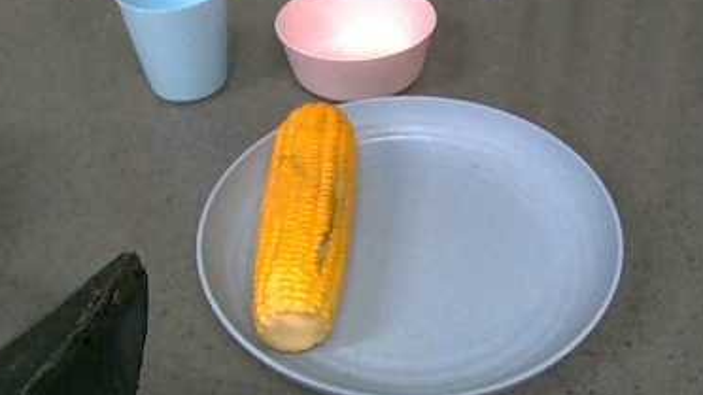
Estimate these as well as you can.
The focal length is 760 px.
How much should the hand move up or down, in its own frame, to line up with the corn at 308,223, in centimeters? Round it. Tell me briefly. Move 17 centimeters down.
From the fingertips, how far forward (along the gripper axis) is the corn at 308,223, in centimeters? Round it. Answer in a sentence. Only counting the approach direction, the corn at 308,223 is forward of the fingertip plane by 22 centimeters.
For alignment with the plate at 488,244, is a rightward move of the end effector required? yes
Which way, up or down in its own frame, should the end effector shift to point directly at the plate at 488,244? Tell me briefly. Move the gripper down.
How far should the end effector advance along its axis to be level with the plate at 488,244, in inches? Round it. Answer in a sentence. Counting only the direction the gripper points, the plate at 488,244 is ahead of the jaw tips by 10 inches.
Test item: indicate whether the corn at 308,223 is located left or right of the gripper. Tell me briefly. The corn at 308,223 lies to the gripper's left.
